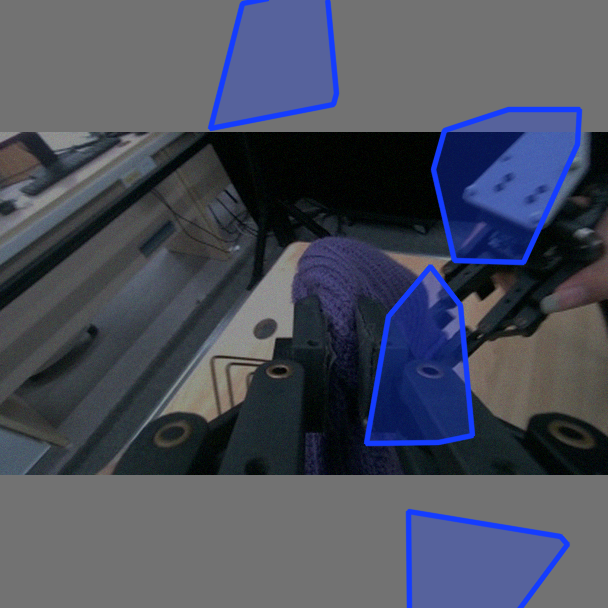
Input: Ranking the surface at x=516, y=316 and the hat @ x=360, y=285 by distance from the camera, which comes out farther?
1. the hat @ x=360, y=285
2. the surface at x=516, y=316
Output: 2
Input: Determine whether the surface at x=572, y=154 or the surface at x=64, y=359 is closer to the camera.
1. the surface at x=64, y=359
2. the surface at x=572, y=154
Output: 2
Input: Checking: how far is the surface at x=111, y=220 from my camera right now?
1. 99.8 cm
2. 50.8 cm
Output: 1
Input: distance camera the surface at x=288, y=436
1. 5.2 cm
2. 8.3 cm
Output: 1
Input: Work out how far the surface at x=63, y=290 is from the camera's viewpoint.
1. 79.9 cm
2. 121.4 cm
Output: 2
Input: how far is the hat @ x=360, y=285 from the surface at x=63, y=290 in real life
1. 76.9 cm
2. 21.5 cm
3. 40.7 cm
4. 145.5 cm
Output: 4
